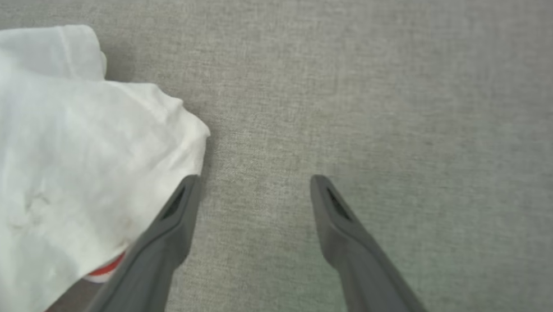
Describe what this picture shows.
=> Two dark gripper fingers reach over a grey woven-looking surface, with a crumpled piece of white cloth on the left and a bit of red showing near its lower edge.
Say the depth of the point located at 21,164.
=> 7.7 centimetres.
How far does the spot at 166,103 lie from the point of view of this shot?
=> 12.0 centimetres.
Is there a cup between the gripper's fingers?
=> No, there isn't.
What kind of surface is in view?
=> A plain grey, fabric-like surface
